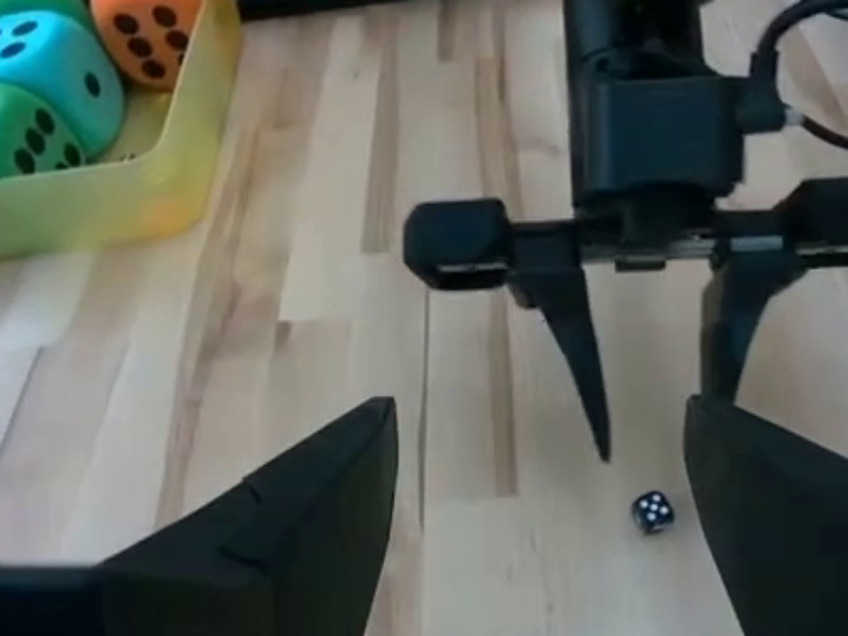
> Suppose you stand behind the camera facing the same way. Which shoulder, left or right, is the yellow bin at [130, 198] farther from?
Right.
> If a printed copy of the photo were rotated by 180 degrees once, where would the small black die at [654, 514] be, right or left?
Left.
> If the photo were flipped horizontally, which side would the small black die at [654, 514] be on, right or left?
Left.
